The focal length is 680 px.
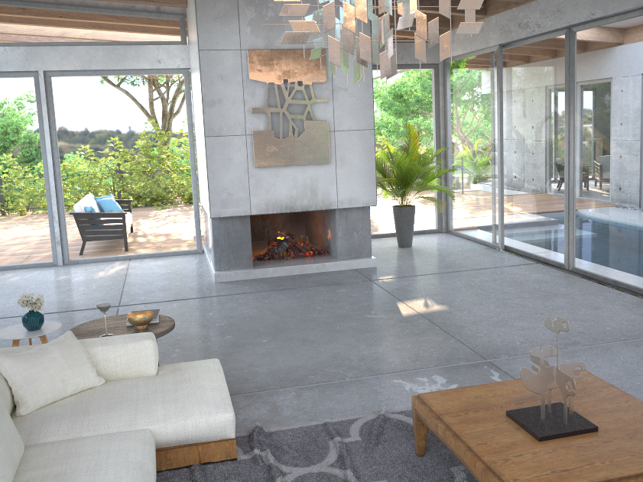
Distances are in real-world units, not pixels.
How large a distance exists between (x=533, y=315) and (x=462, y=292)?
1.05m

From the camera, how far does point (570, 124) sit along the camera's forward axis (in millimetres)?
7484

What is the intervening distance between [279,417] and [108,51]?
6876 millimetres

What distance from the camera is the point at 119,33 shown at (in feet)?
30.9

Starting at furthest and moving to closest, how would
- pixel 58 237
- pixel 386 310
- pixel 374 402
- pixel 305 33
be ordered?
pixel 58 237, pixel 386 310, pixel 374 402, pixel 305 33

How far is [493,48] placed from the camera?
8.88m

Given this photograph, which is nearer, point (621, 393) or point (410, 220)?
point (621, 393)

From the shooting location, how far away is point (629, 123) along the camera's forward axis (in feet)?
21.5

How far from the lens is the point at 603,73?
6856 millimetres

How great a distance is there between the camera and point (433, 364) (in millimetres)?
4968

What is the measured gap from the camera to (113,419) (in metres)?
3.57

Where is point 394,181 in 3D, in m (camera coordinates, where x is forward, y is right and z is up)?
(9.55, 1.04, 0.84)

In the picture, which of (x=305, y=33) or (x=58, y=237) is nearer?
(x=305, y=33)

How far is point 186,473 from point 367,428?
1.05m

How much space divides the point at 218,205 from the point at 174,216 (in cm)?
222

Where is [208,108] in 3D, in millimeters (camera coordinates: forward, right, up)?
(7748, -1289, 1519)

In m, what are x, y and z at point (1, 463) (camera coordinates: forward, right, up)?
(2.86, -1.32, -0.92)

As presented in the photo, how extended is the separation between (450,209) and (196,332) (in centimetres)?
576

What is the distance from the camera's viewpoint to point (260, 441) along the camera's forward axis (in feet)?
12.7

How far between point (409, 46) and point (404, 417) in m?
7.49

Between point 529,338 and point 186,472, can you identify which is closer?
point 186,472

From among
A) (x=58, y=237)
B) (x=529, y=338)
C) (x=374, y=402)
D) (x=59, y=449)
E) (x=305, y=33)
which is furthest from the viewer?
(x=58, y=237)

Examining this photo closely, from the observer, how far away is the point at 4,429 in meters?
2.99
